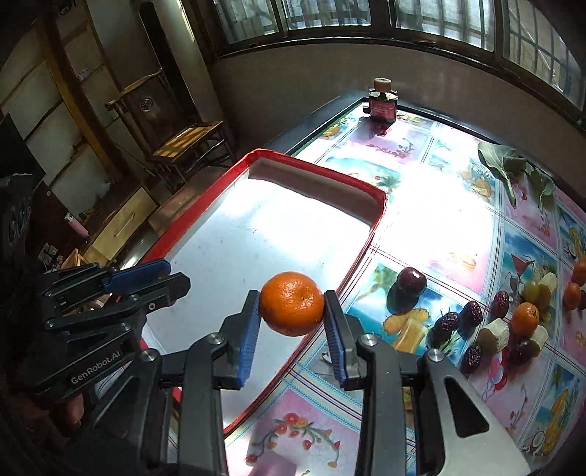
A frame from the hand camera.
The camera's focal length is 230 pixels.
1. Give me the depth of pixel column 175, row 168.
It's 110 cm away.
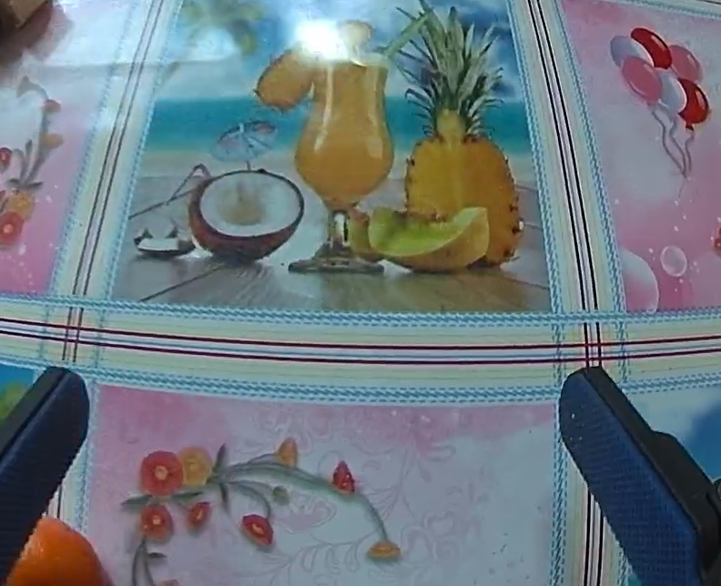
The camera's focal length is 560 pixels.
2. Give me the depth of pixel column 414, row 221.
It's 16 cm away.
